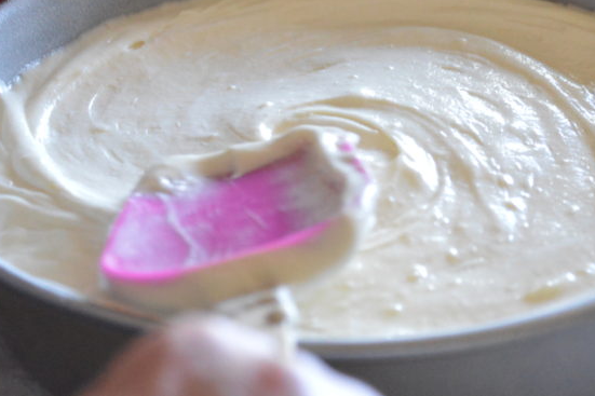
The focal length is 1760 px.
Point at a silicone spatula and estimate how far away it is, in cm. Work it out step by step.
Location: (241, 224)
Opposite edges: (102, 273), (369, 178)
Apparent size = sqrt((369 - 102)**2 + (273 - 178)**2) = 283 px
Physical size ~ 6.8 cm
Distance = focal length * physical size / apparent size = 1760 * 6.8 / 283 = 42.3 cm
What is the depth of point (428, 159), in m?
0.477
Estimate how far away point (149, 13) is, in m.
0.550
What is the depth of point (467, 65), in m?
0.524
